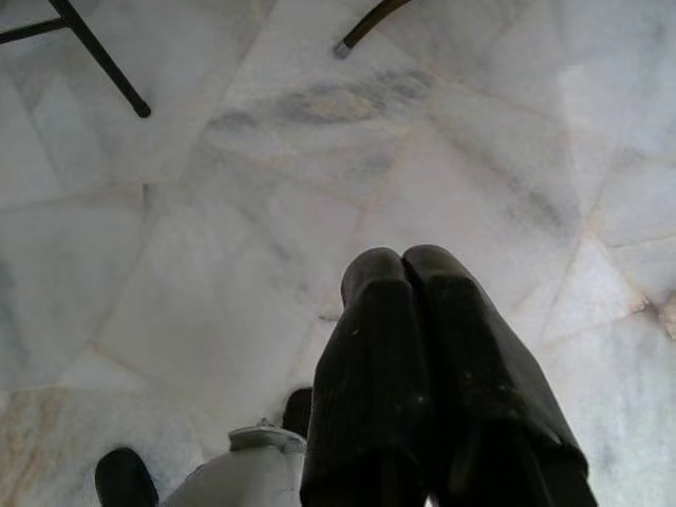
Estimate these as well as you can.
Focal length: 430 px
distance from the surface at (548, 339) to the surface at (15, 209)?
[A] 0.250 m
[B] 0.909 m
[C] 0.476 m
=> [B]
Say the depth of the surface at (15, 209).
[A] 3.850 m
[B] 1.283 m
[C] 0.741 m
[D] 2.223 m
=> [C]
depth of the surface at (548, 339)
[A] 0.296 m
[B] 0.615 m
=> [B]
Camera distance of the surface at (51, 487)?
[A] 1.247 m
[B] 0.636 m
=> [B]
Need depth of the surface at (661, 435) from the camera.
[A] 0.585 m
[B] 1.252 m
[C] 0.273 m
[D] 2.682 m
=> [A]
Can you tell how far the surface at (208, 351) is from the camera?
[A] 0.650 m
[B] 0.924 m
=> [A]
If I'm looking through this camera, how far away is the surface at (562, 276)?
[A] 0.359 m
[B] 1.927 m
[C] 0.628 m
[D] 1.100 m
=> [C]
